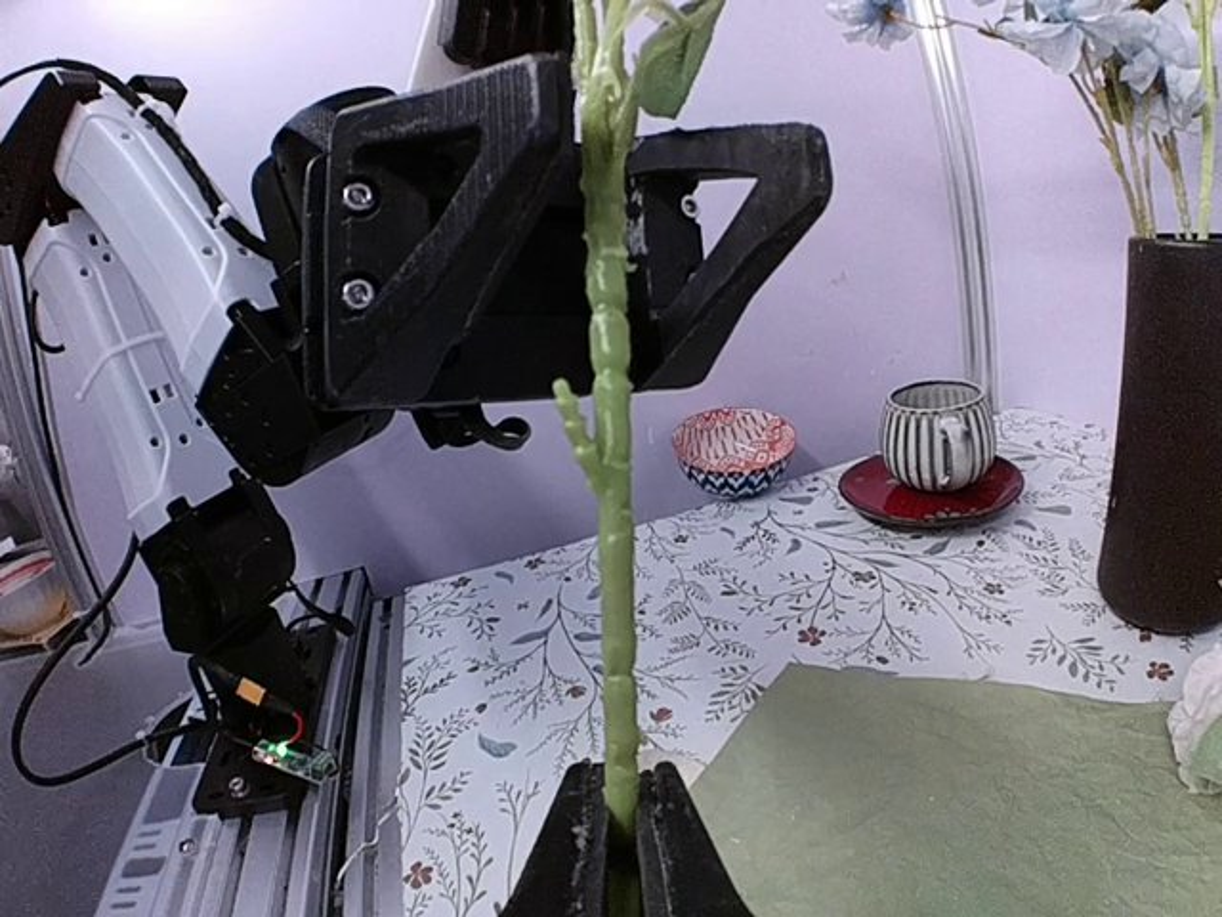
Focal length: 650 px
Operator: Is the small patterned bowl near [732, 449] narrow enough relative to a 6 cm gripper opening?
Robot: No.
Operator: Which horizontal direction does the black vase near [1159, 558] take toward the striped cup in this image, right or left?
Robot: left
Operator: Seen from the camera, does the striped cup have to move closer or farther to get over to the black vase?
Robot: closer
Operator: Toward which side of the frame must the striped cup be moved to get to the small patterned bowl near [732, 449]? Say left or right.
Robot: left
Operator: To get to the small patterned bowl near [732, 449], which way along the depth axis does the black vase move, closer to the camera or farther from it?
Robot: farther
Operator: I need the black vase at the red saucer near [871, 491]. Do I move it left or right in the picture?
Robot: left
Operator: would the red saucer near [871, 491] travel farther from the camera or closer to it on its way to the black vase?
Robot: closer
